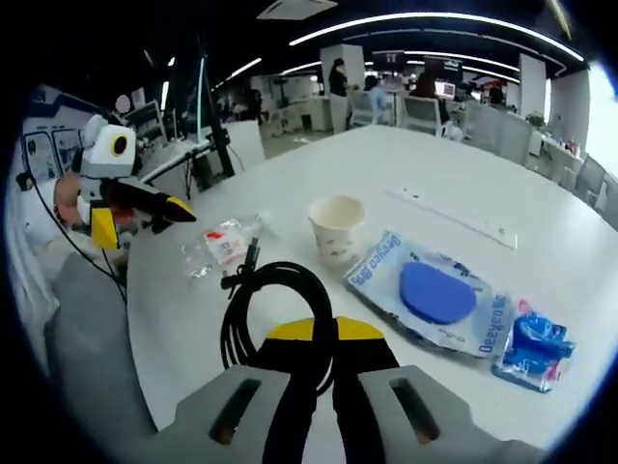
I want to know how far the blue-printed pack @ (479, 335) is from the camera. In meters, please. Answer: I'd say 0.15 meters.
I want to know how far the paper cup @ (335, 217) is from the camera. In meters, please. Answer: I'd say 0.27 meters.
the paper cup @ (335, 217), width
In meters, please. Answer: I'd put it at 0.06 meters.
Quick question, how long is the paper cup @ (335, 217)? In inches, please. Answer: It comes to about 3 inches.
